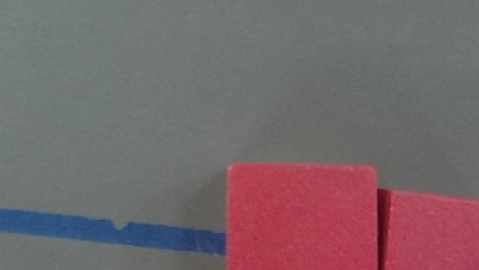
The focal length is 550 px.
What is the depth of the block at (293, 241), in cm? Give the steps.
Real size ≈ 5.1 cm
Endpoints: (226, 241), (377, 241)
Size in pixels = 377 - 226 = 151 px
Distance from the camera = focal length · real size / size in pixels = 550 · 5.1 / 151 = 18.6 cm
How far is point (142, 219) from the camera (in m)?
0.233
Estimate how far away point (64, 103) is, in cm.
23.8
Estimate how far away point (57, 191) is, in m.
0.234
